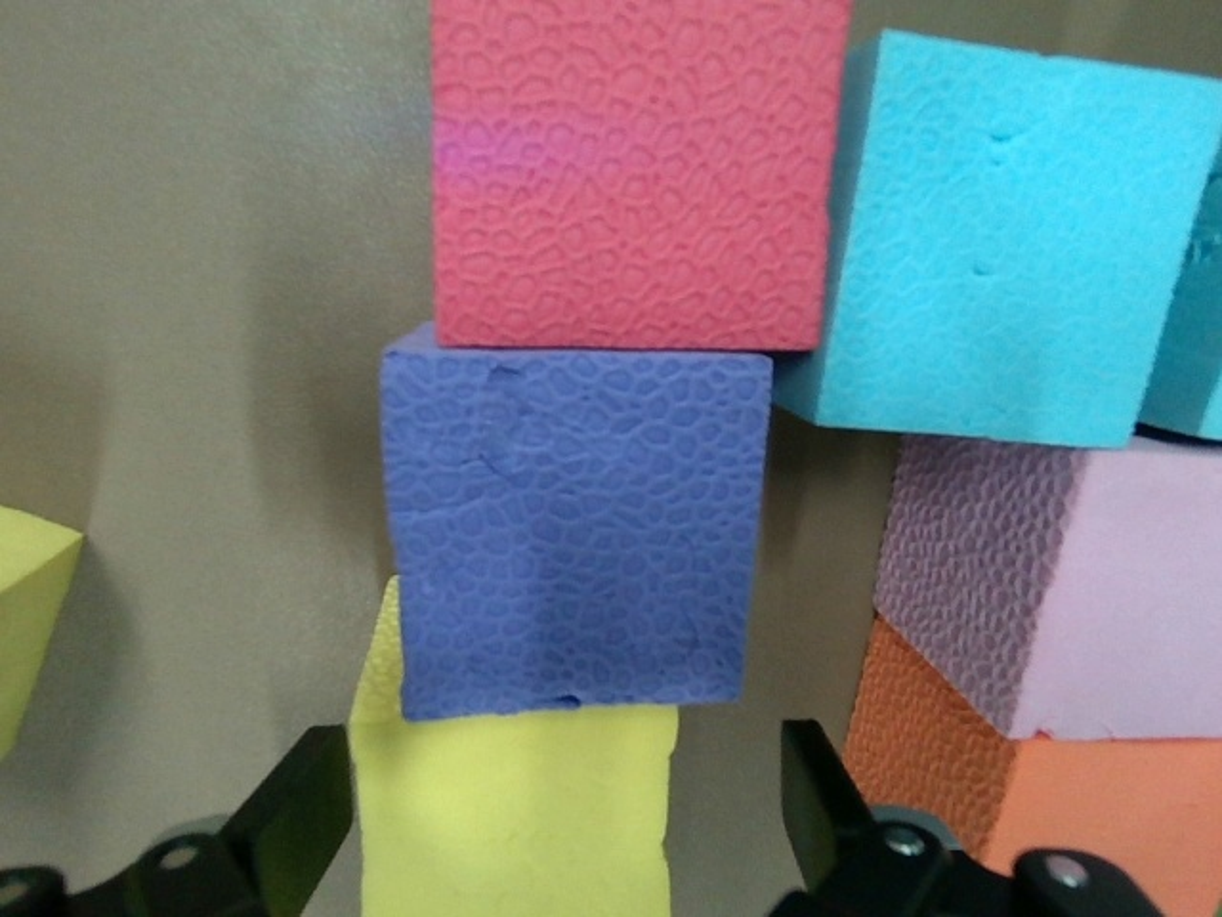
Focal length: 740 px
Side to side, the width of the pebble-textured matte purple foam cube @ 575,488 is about 2.2 in.
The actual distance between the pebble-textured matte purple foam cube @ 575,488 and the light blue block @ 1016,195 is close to 3.1 in.
